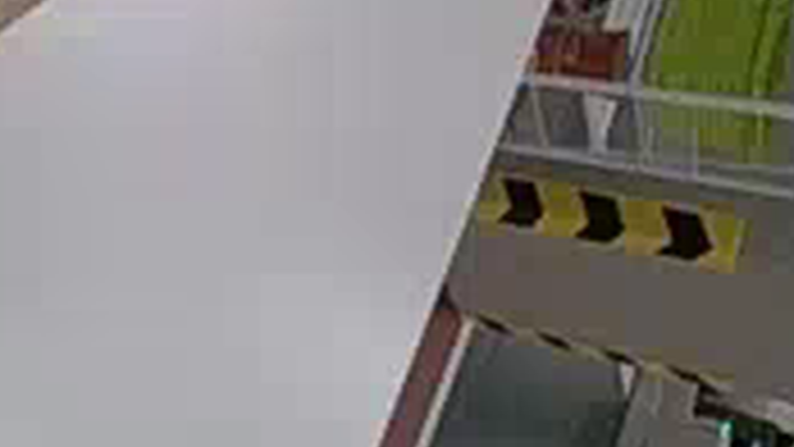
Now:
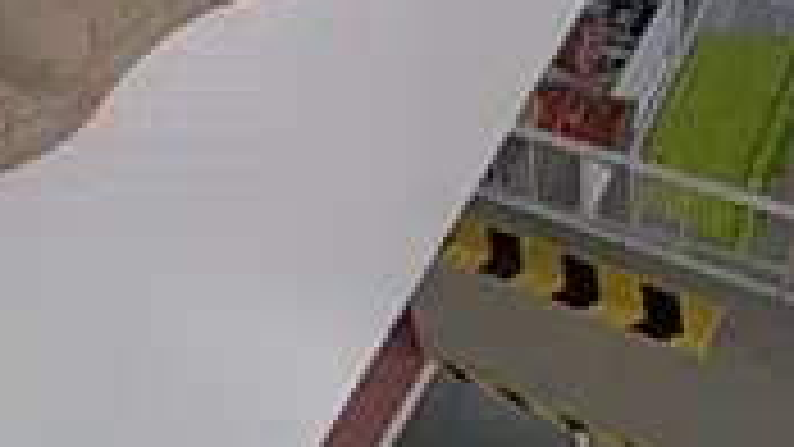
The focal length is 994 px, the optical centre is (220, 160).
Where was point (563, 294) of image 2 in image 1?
[587, 231]
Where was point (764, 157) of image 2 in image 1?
[762, 65]
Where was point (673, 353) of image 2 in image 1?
[703, 271]
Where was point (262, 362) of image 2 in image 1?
[336, 325]
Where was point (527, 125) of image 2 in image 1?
[530, 71]
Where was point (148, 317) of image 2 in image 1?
[231, 295]
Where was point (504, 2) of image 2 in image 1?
out of view
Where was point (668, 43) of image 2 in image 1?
out of view
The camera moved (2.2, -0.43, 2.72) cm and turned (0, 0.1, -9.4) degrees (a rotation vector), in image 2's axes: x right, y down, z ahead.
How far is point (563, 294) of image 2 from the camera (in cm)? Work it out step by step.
Same point in image 1: (587, 231)
Lens distortion: small
Without the rotation = (587, 231) rotated by (0, -0.1, 9.4) degrees = (569, 290)
Shift in x = 569 − 563 = 6 px, too small to triangulate
Depth ≈ 235.2 cm
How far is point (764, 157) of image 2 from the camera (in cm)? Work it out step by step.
Same point in image 1: (762, 65)
Lens distortion: small
Without the rotation = (762, 65) rotated by (0, -0.1, 9.4) degrees = (768, 155)
Shift in x = 768 − 764 = 4 px, too small to triangulate
Depth ≈ 158.9 cm
